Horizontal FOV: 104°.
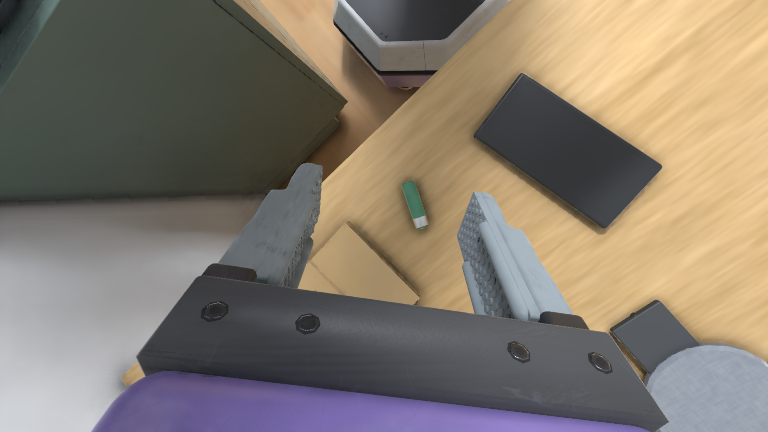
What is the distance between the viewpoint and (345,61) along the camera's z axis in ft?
3.533

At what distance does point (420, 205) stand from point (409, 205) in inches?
0.44

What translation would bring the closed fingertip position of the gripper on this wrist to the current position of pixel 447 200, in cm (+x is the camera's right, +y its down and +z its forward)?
(6.0, -0.9, 16.0)

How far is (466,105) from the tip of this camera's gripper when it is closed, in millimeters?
196

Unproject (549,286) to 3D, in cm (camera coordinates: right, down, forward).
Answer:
(5.2, 2.2, 9.6)

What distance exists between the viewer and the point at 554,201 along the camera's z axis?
293mm

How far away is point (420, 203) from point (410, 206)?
0.035ft

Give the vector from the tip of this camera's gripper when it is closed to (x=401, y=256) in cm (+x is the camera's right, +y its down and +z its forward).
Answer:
(1.4, 5.1, 17.5)

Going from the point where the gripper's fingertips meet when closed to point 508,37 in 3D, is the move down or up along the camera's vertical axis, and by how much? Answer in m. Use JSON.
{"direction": "up", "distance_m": 0.163}

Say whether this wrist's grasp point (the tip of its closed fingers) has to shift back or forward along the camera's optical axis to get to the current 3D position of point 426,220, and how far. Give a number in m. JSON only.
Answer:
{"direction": "forward", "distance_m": 0.156}

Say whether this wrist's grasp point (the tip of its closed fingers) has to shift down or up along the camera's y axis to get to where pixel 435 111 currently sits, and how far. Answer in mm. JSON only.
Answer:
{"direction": "up", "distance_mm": 99}

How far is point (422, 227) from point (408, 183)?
0.153 ft

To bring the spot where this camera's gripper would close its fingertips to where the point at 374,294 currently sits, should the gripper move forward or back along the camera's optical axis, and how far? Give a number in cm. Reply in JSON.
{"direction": "forward", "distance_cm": 17.1}

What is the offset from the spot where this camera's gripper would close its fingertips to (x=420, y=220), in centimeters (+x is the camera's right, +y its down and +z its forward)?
(3.2, 1.1, 15.3)

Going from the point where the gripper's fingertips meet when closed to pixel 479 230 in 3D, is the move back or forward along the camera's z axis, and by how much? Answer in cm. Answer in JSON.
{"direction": "back", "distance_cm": 2.8}

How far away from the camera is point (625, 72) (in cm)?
27.2

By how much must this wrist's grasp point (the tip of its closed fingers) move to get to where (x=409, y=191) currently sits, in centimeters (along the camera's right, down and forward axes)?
(2.1, -1.8, 15.3)

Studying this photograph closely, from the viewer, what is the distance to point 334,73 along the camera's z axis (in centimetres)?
108.9

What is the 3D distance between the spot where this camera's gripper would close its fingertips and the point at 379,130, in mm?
188

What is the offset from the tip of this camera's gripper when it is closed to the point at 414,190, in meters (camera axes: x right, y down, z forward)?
(0.026, -0.019, 0.154)
